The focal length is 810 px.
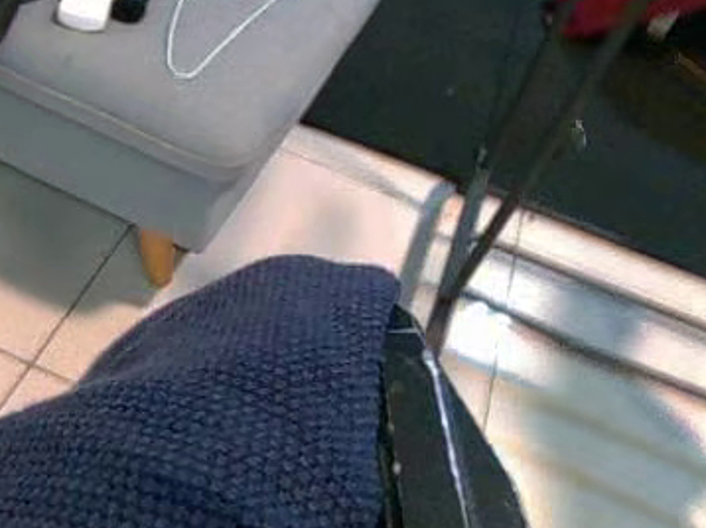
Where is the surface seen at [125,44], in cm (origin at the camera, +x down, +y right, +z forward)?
(-24.2, -25.1, 86.1)

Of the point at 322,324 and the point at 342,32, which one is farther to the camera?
the point at 342,32

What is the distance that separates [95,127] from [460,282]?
0.504m

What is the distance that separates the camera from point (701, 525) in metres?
1.024

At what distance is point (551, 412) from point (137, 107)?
0.655 meters

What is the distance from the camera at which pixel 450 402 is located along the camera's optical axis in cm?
8.3

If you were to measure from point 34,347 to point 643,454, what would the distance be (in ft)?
2.569

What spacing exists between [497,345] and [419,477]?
110.3cm

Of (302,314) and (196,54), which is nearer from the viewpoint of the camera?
(302,314)

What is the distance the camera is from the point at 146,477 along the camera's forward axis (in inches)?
2.57

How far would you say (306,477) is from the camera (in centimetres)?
6.9

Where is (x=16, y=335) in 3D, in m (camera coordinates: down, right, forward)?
(0.093, -0.429, 1.002)

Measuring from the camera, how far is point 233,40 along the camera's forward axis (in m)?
0.924

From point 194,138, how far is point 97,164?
0.148 meters

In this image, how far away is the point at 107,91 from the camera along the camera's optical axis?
2.744 ft

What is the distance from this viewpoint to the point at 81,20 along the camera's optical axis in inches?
33.66

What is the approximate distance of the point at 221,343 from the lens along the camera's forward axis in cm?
8.3

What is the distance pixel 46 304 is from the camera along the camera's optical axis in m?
1.043

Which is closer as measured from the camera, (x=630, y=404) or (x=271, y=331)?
(x=271, y=331)

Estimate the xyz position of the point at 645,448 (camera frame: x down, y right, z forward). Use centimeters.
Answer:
(23.3, 36.8, 108.0)

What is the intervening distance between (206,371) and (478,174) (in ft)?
3.957
